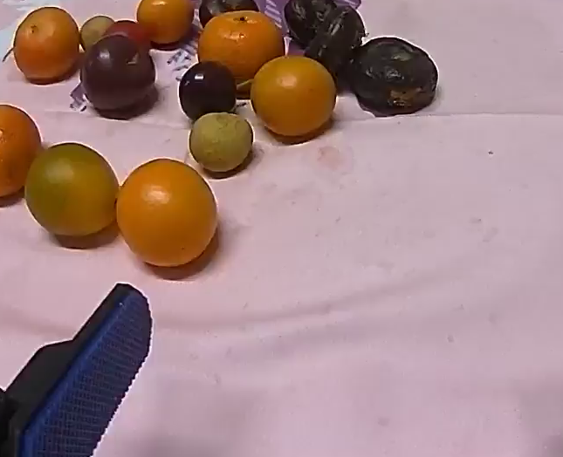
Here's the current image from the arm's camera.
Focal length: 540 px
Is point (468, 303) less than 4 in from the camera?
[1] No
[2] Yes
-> 1
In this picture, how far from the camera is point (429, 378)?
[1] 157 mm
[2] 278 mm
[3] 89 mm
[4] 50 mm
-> 1
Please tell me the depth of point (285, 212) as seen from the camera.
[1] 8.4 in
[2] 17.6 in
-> 1
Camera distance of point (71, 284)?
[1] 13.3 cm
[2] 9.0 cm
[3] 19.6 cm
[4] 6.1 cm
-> 3
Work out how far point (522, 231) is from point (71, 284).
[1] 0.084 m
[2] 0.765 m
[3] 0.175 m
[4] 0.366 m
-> 3
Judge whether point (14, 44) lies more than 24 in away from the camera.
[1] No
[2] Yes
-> 1
